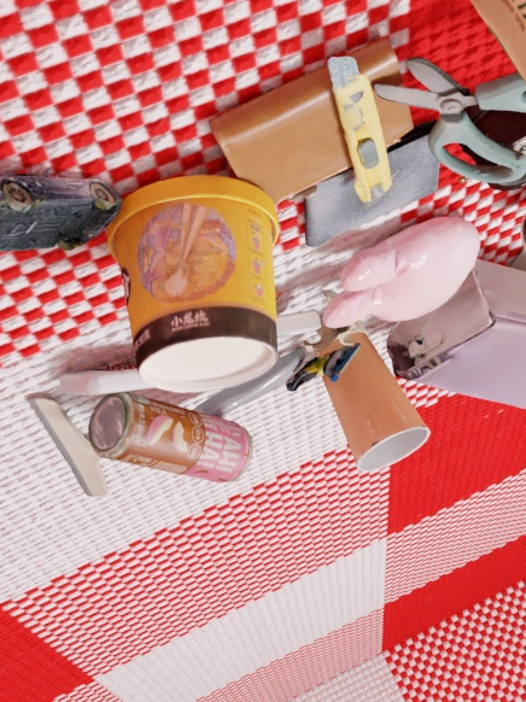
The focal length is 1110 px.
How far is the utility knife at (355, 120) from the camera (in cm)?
75.6
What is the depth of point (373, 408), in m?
1.05
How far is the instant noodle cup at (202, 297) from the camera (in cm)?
75.8
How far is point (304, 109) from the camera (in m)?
0.75
